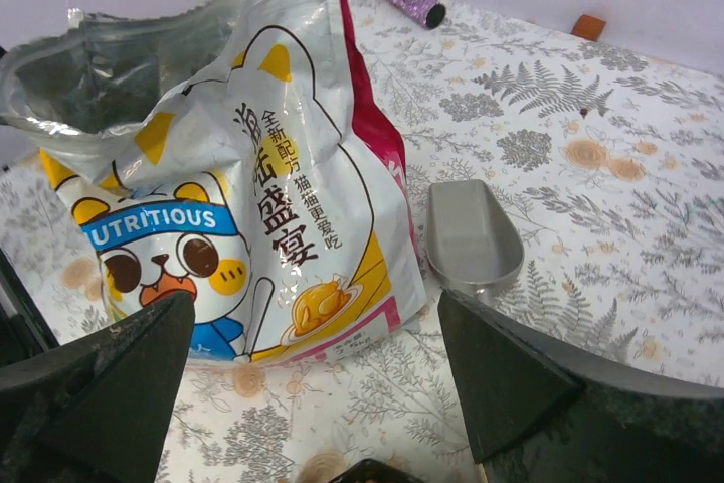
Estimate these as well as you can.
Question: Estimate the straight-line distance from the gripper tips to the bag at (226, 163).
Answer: approximately 3.7 inches

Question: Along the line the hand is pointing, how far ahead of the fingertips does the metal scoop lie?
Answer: approximately 7.3 inches

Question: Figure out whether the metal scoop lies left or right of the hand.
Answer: right

